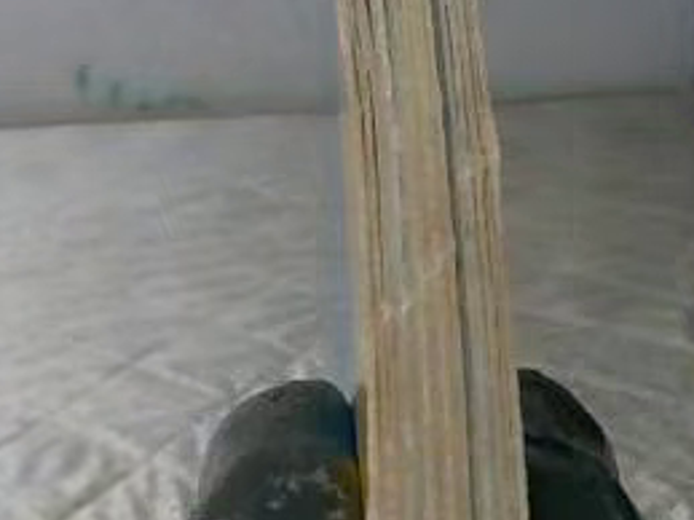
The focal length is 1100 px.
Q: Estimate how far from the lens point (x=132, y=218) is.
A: 1121 mm.
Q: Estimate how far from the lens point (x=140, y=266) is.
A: 1019 mm.
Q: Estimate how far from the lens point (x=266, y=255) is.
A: 1051 mm.
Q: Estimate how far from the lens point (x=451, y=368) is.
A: 66 mm.
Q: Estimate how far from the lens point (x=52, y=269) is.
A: 1014 mm.
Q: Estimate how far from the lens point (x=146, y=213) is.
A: 1136 mm.
